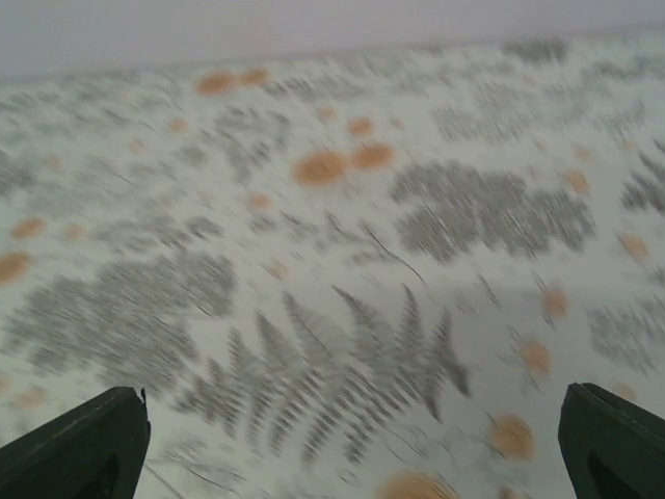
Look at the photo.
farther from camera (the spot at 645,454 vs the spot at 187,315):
the spot at 187,315
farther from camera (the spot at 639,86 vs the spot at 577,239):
the spot at 639,86
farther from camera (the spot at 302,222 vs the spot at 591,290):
the spot at 302,222
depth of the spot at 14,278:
0.323 m
